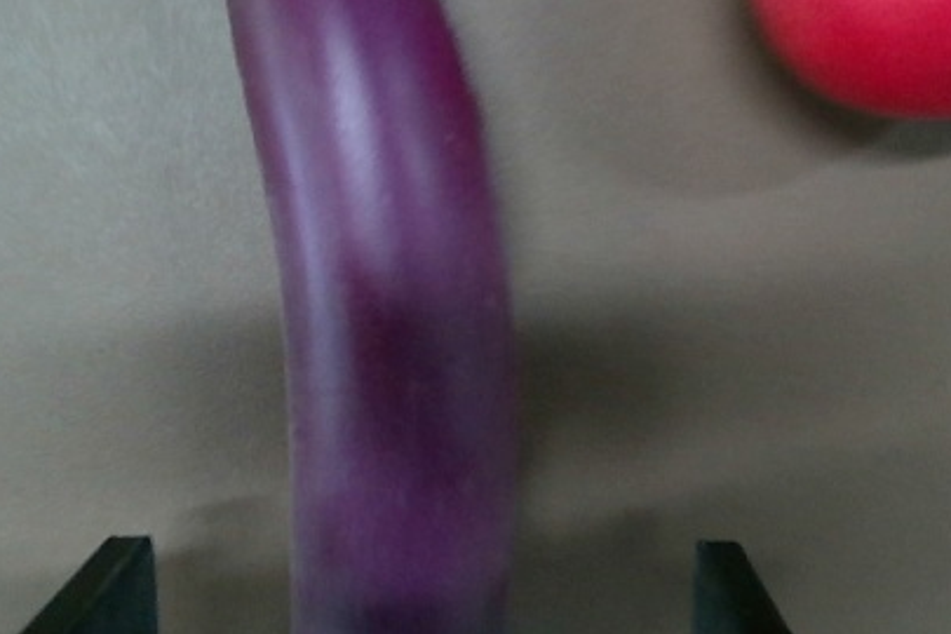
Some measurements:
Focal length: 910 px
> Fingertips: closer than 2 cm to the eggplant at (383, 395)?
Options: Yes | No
No
